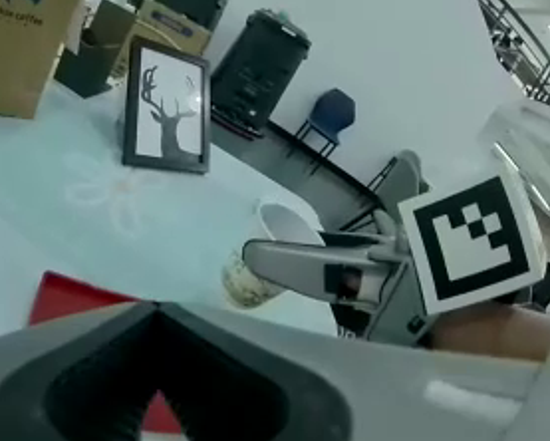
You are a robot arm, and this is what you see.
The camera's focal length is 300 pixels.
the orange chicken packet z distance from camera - No orange chicken packet in this image.
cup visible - YES.
